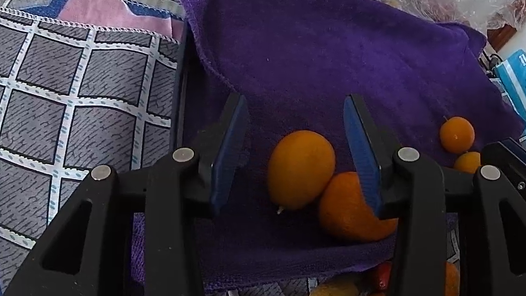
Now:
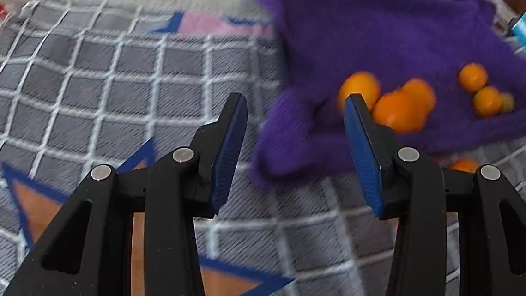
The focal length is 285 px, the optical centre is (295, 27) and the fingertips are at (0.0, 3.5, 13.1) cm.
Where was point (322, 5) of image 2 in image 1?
[272, 4]
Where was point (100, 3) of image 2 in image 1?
out of view
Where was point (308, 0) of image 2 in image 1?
out of view
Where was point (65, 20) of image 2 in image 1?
out of view
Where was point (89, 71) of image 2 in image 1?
out of view
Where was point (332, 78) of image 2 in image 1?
[272, 120]
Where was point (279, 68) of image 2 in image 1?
[178, 100]
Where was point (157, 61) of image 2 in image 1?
[18, 56]
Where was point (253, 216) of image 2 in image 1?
out of view
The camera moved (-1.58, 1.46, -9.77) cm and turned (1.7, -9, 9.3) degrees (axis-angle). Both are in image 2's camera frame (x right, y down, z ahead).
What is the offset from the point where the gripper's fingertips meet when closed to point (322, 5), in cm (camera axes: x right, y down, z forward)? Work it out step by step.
Match in image 1: (272, 4)
Lens distortion: small
Corrected for the turn = (272, 4) rotated by (-1.7, 9, -9.3) degrees = (314, 13)
Shift in x = 314 - 322 = -8 px, too small to triangulate
Estimated depth ~ 32.2 cm
Right of the camera = (x - centre x) * depth / focal length = (322 - 295) * 32.2 / 285 = 3.1 cm
Down from the camera = (y - centre y) * depth / focal length = (5 - 27) * 32.2 / 285 = -2.5 cm
From the fingertips = (right, down, depth) - fingertips = (3.1, -2.5, 32.2) - (0.0, 3.5, 13.1) = (3.1, -6.0, 19.1) cm
Would closing now pinch that exact spot? no
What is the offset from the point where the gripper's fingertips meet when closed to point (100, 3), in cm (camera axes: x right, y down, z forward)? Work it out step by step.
Match in image 1: out of view, so can't triangulate
Estimated depth ~ 24.8 cm
Right of the camera ~ -20.5 cm
Down from the camera ~ -2.6 cm
From the fingertips = (right, down, depth) - fingertips = (-20.5, -2.6, 24.8) - (0.0, 3.5, 13.1) = (-20.5, -6.1, 11.7) cm
Would closing now pinch that exact spot? no
